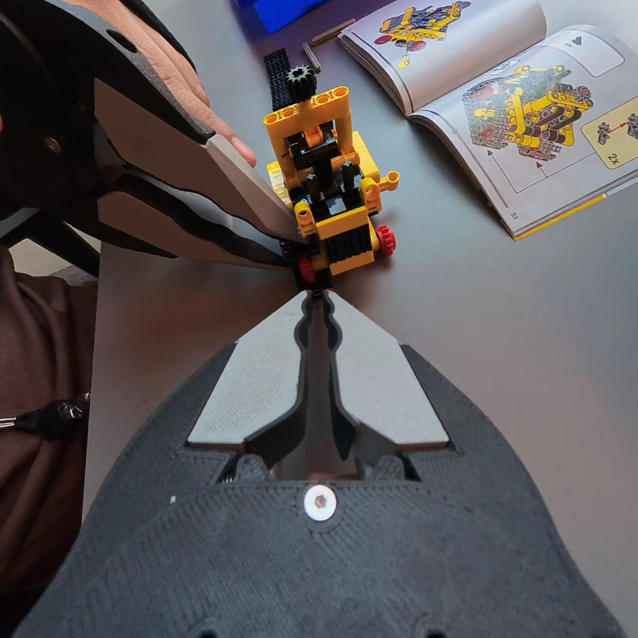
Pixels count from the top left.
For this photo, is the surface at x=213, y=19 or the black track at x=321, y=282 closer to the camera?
The black track at x=321, y=282

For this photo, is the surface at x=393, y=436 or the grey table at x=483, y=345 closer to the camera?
The surface at x=393, y=436

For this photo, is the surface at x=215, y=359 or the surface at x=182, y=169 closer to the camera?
The surface at x=215, y=359

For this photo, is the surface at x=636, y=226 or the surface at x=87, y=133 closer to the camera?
The surface at x=87, y=133

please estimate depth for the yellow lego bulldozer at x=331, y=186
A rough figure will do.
~0.13m

